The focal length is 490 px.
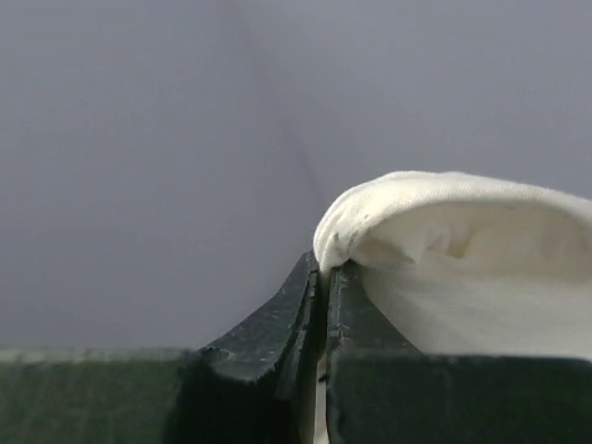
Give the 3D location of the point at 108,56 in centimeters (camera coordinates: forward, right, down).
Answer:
(71.5, -26.5, -23.6)

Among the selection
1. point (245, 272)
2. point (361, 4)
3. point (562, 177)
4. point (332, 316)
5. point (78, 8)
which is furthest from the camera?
point (245, 272)

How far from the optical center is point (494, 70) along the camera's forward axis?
0.505 metres

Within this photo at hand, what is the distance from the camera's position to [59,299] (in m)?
0.759

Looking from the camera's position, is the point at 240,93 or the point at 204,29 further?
the point at 240,93

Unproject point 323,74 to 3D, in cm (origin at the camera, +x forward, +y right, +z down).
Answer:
(74.7, 4.4, -22.9)

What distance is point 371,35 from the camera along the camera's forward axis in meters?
0.616

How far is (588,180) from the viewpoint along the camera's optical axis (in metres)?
0.498

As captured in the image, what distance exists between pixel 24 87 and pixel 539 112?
64.0 centimetres

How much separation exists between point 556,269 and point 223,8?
30.22 inches

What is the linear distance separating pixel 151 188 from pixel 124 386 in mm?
799

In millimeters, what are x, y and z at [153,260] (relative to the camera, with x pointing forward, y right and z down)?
(833, -231, 62)

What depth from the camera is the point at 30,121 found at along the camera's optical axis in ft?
2.233

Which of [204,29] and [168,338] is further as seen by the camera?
[168,338]

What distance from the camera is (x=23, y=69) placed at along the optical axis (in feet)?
2.172

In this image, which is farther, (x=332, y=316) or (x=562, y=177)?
(x=562, y=177)

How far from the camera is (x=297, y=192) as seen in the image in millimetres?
981

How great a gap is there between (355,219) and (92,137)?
2.253 feet

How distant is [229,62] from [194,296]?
0.411 m

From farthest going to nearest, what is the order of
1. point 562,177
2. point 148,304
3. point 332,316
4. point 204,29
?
1. point 148,304
2. point 204,29
3. point 562,177
4. point 332,316

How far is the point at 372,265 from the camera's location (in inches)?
5.48

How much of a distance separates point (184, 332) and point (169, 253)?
156 mm

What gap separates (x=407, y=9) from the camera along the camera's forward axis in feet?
1.789
